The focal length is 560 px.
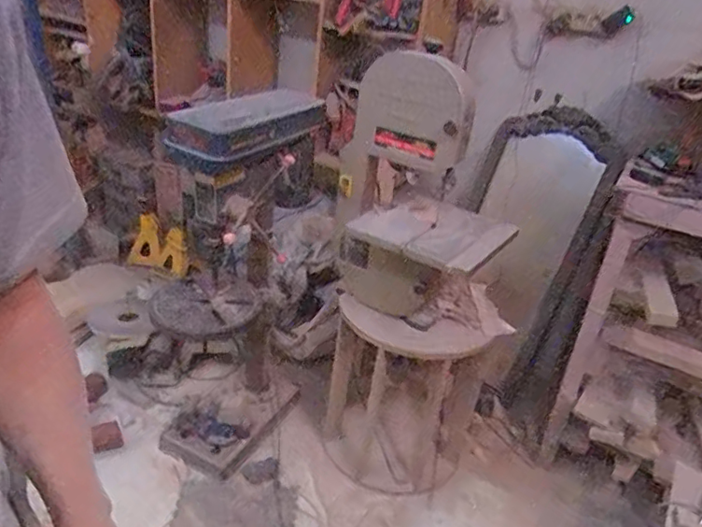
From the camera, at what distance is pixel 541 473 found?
1642 mm

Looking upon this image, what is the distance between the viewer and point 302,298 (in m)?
1.644

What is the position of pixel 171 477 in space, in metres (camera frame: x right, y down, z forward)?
(-0.487, 0.581, 1.509)

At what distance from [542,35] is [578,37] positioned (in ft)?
0.365

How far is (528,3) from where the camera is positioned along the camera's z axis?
1774 millimetres

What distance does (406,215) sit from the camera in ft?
4.343

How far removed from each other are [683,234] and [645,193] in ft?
0.397

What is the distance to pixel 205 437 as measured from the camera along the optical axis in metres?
1.586

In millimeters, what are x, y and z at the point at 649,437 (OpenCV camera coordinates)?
(730, 426, 1363)

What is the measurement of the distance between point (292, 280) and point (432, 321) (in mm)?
490

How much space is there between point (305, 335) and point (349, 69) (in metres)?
0.872

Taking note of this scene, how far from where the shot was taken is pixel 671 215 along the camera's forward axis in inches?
48.07

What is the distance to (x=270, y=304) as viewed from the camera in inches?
63.36

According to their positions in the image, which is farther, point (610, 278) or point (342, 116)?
point (342, 116)

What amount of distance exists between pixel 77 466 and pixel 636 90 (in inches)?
61.92

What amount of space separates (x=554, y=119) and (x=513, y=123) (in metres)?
0.145

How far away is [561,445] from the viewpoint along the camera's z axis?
1.663 metres

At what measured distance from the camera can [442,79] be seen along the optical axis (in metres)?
1.120

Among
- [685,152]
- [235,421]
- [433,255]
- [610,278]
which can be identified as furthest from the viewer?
[235,421]

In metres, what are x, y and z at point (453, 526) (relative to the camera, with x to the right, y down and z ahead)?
(0.273, 0.702, 1.488)

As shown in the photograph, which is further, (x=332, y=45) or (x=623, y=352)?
(x=332, y=45)

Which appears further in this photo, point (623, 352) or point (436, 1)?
point (436, 1)

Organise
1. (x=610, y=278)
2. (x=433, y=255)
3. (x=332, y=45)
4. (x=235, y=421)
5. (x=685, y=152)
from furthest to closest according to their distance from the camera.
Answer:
(x=332, y=45) → (x=235, y=421) → (x=610, y=278) → (x=685, y=152) → (x=433, y=255)
